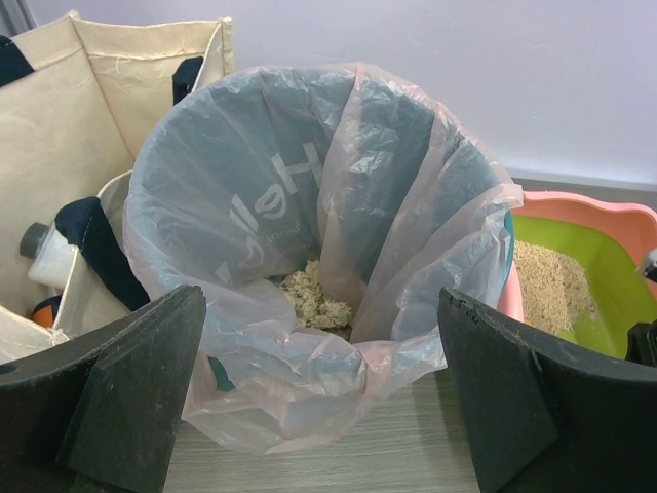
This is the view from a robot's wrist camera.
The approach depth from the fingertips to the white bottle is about seventeen centimetres.
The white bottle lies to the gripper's left.
